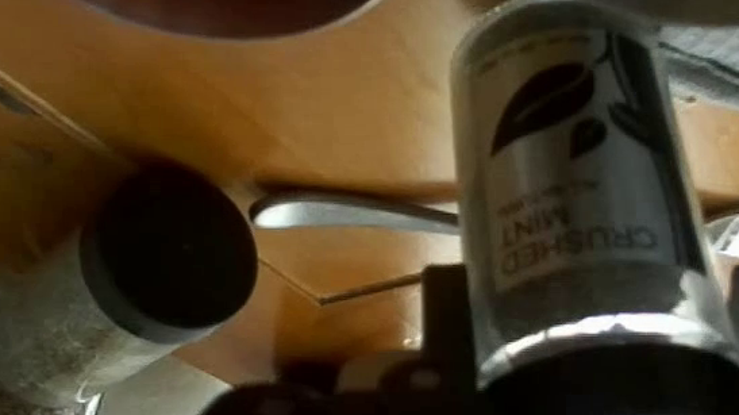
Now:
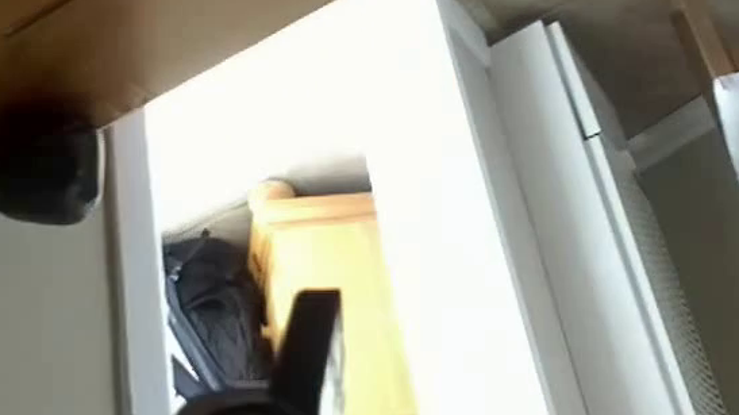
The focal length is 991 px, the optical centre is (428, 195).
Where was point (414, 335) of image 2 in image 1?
out of view
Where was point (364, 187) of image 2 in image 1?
hidden
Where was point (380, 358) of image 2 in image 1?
out of view
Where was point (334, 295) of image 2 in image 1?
moved
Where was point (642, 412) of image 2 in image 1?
out of view
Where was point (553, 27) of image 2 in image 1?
out of view
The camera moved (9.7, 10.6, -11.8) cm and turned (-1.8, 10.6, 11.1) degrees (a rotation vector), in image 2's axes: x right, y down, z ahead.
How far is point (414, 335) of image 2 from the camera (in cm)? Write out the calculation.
Match in image 1: out of view, so can't triangulate
Depth by eye ≈ 156.8 cm
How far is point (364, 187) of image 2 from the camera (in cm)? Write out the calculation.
Match in image 1: hidden, so can't triangulate
Depth by eye ≈ 220.5 cm
